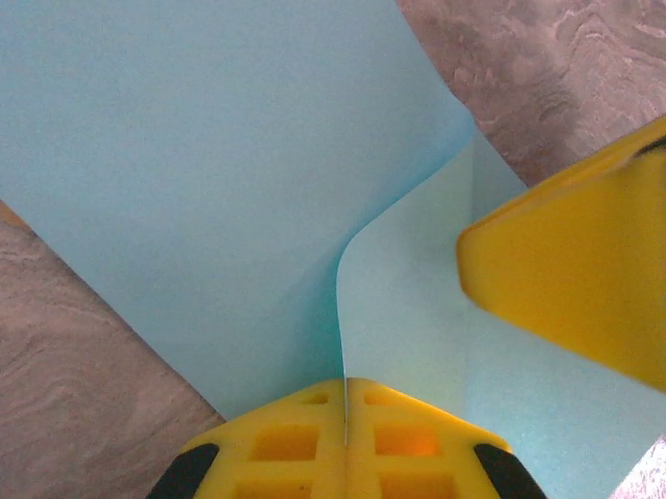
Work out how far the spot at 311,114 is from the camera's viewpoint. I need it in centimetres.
9 centimetres.
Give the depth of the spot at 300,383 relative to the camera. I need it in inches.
About 4 inches.
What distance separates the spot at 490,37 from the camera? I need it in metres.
That's 0.12 metres.
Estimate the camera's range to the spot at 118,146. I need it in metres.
I'd estimate 0.08 metres.
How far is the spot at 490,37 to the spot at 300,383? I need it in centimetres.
Roughly 11 centimetres in a straight line.
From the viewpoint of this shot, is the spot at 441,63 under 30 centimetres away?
Yes.
